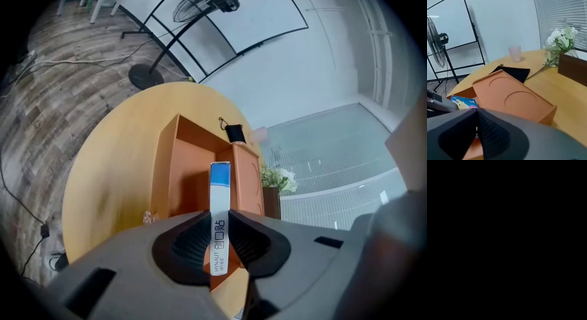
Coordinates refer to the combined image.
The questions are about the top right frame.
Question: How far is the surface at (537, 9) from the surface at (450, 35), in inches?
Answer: Roughly 60.0 inches.

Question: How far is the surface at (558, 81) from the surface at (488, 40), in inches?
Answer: Roughly 59.8 inches.

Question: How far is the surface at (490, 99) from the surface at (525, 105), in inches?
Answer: Roughly 3.6 inches.

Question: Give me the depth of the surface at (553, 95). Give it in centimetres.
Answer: About 32.9 centimetres.

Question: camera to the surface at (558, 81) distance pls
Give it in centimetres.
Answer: I'd say 38.1 centimetres.

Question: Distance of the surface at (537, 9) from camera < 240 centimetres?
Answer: yes

